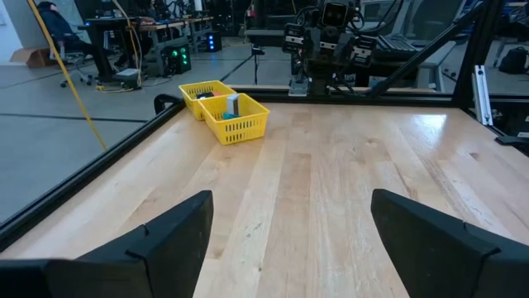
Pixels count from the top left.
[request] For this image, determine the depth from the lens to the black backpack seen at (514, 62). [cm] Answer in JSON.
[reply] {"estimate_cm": 346.9}
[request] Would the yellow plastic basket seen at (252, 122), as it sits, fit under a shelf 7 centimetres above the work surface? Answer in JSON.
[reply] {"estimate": true}
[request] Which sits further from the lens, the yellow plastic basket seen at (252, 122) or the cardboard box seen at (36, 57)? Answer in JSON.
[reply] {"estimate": "cardboard box"}
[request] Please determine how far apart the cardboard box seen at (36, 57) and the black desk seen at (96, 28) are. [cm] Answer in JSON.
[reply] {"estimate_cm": 230.5}
